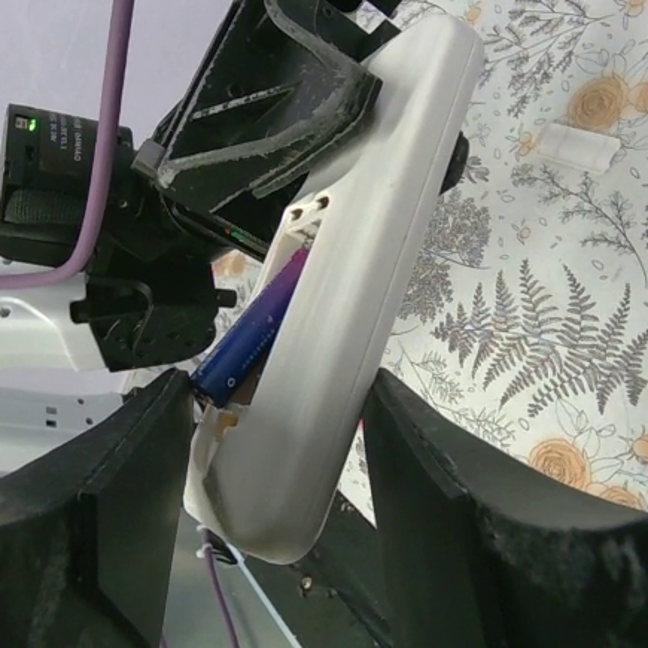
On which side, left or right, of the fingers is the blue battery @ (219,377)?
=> left
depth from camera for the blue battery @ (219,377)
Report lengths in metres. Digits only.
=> 0.146
